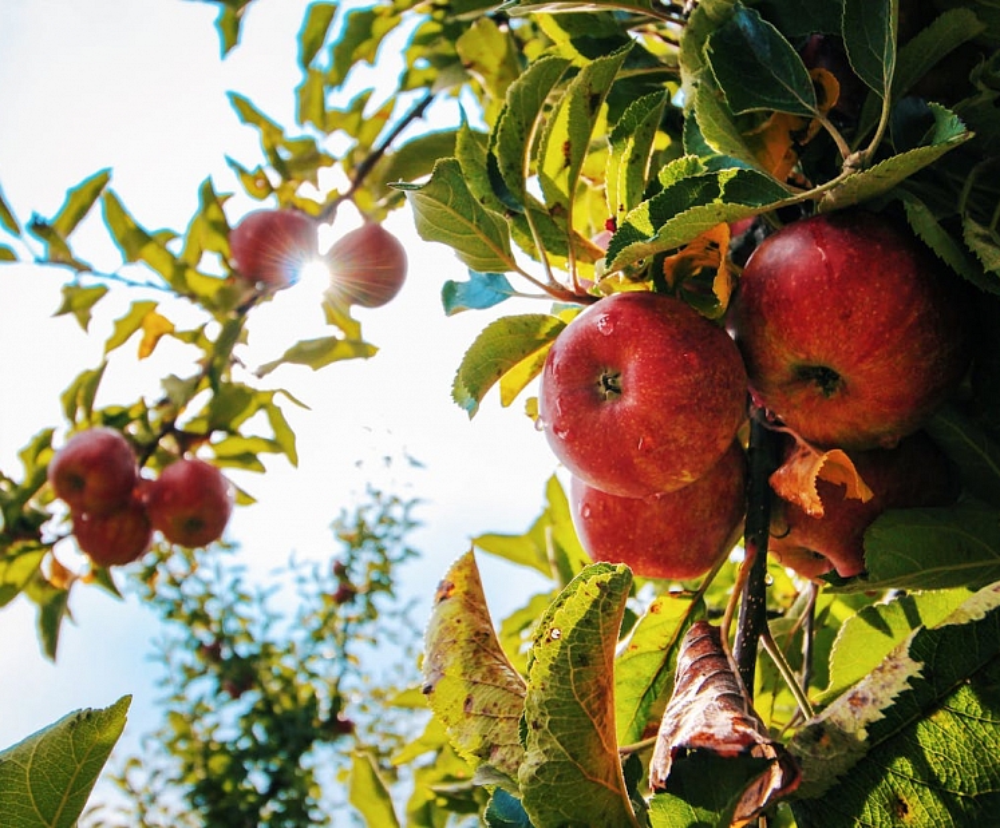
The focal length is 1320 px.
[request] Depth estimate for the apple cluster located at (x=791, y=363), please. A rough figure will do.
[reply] roughly 0.44 m
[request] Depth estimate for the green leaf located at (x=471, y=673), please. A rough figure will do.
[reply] roughly 0.42 m
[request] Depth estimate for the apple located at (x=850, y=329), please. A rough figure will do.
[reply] roughly 0.43 m
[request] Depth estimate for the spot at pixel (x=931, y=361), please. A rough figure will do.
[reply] roughly 0.43 m
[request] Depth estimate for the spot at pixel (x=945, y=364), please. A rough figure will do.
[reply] roughly 0.43 m
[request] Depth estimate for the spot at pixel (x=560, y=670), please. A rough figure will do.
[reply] roughly 0.35 m
